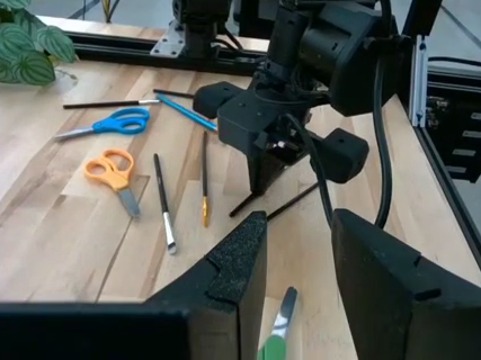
Operator: To slide the orange scissors at pixel [110, 171] away from the green scissors at pixel [279, 332], which way should I push it, right or left, from the camera's view?
Robot: left
Operator: With y measured upward from the image's bottom edge, is the y of the green scissors at pixel [279, 332] greater than the y of the orange scissors at pixel [110, 171]?
Robot: no
Operator: Using screen coordinates where y increases downward, is the dy needed to move a cursor from the green scissors at pixel [279, 332] to the orange scissors at pixel [110, 171] positive or negative?
Robot: negative
Operator: Which object has less sideways clearance from the picture's right border, the orange scissors at pixel [110, 171] or the green scissors at pixel [279, 332]?
Robot: the green scissors
